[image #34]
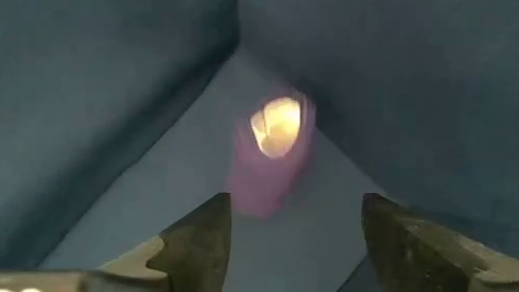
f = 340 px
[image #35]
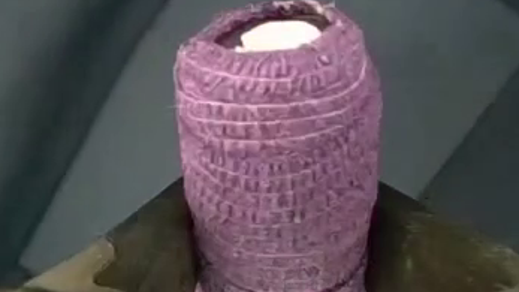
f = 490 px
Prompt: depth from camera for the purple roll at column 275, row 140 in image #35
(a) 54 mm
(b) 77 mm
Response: b

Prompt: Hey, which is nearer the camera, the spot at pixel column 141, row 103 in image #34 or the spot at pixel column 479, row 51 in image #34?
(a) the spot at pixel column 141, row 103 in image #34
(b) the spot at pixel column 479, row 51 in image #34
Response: b

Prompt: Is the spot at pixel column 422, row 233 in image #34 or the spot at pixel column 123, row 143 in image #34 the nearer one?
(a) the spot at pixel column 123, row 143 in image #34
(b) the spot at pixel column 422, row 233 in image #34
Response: b

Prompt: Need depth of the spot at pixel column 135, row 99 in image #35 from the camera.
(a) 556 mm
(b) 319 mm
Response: b

